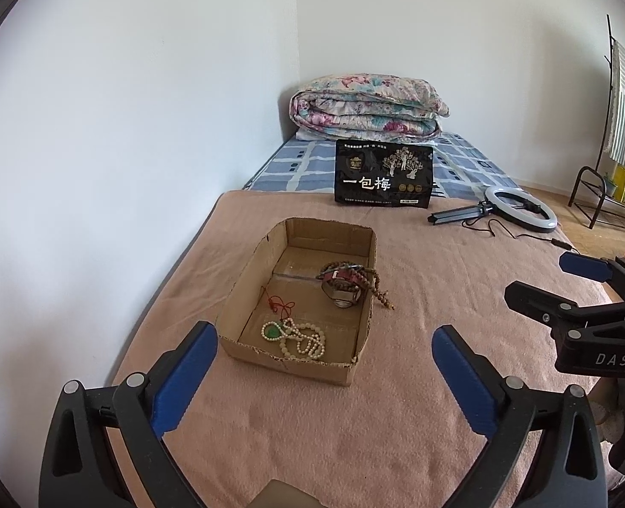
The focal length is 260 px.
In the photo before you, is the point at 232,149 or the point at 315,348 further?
the point at 232,149

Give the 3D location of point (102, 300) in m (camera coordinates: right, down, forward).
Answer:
(-0.317, 0.071, 0.298)

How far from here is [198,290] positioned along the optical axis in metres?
0.415

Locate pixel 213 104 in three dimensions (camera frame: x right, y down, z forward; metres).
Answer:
(-0.255, -0.378, 0.558)

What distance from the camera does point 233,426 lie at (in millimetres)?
247

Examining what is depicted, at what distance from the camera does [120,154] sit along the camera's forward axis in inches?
12.22

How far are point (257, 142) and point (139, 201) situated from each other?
0.599m

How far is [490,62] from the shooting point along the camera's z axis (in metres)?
1.055

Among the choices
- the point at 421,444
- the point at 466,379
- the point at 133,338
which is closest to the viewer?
the point at 466,379

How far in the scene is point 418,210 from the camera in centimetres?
59.1

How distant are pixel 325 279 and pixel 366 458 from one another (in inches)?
9.55

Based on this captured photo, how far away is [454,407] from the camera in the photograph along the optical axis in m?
0.241

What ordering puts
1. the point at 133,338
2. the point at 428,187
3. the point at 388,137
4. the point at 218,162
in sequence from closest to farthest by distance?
1. the point at 133,338
2. the point at 428,187
3. the point at 218,162
4. the point at 388,137

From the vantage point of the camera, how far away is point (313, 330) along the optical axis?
0.340 m

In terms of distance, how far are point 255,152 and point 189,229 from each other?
453 mm

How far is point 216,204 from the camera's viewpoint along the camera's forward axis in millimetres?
631

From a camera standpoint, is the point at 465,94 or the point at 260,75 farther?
the point at 465,94

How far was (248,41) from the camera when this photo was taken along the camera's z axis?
648 mm

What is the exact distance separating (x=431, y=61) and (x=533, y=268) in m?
1.459

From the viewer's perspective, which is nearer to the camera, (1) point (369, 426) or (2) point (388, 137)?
(1) point (369, 426)

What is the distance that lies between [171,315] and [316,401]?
0.858 feet

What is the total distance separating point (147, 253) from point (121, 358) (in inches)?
7.54

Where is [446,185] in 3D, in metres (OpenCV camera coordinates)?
(0.422, -0.216, 0.736)
